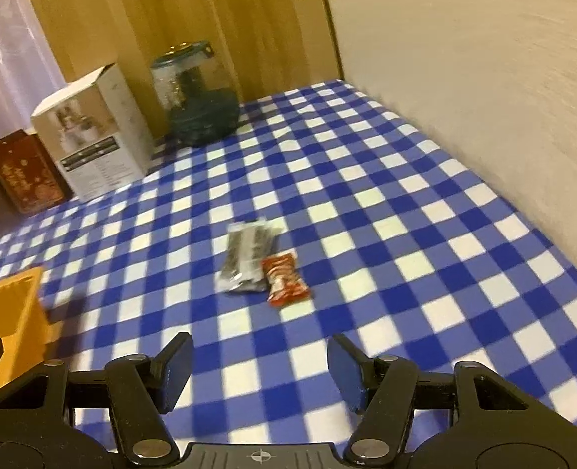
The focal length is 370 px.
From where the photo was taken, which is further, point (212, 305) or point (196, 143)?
point (196, 143)

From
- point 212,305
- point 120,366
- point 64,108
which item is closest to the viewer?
point 120,366

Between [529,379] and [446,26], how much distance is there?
0.347 meters

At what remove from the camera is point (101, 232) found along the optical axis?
485mm

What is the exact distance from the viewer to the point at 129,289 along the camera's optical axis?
0.379m

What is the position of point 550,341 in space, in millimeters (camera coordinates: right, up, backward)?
(201, -77, -222)

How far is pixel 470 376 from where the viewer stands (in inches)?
3.05

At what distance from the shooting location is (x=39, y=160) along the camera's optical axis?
0.539 metres

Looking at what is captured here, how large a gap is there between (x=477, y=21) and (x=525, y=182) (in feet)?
0.534

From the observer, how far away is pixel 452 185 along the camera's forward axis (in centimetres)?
37.9

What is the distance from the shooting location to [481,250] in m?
0.306

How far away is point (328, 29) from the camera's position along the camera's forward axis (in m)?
0.641

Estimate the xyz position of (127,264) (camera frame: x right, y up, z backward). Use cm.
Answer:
(-19.1, -3.5, -41.2)

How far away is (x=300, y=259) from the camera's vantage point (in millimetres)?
355

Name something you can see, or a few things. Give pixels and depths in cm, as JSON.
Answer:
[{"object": "small red packet", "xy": [285, 287], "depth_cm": 31.3}, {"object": "grey-and-black packet", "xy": [248, 258], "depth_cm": 33.8}]

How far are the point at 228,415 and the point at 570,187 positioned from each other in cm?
33.2

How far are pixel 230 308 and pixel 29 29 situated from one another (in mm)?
1530

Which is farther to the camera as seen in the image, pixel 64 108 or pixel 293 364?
pixel 64 108
